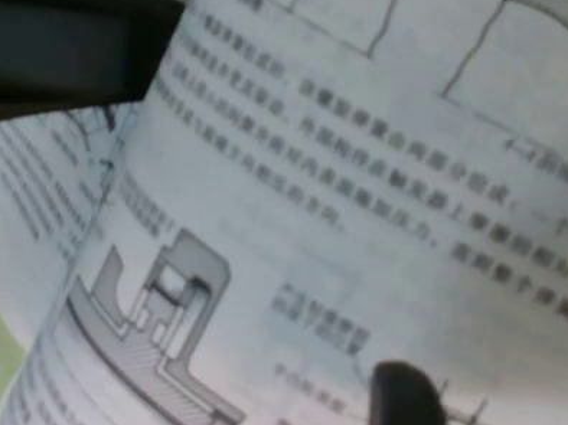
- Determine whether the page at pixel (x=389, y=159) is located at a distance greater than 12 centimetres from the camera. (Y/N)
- Y.
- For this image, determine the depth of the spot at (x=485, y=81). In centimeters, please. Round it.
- 15 centimetres.
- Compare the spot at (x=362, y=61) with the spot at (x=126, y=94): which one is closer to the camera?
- The spot at (x=362, y=61).
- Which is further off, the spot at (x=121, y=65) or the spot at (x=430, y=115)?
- The spot at (x=121, y=65).
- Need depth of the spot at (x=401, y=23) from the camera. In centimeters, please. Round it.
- 15 centimetres.
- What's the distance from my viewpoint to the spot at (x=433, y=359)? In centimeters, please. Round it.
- 15 centimetres.
